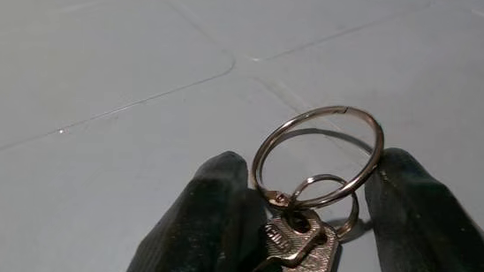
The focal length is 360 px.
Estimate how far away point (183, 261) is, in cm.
5.8
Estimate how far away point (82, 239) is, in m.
0.101
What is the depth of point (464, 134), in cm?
12.3
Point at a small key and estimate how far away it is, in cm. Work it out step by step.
Location: (288, 245)
Endpoints: (282, 216), (291, 266)
Apparent size = √((291 - 282)² + (266 - 216)²) = 51 px
Physical size ≈ 1.4 cm
Distance from the camera = focal length × physical size / apparent size = 360 × 1.4 / 51 = 9.9 cm
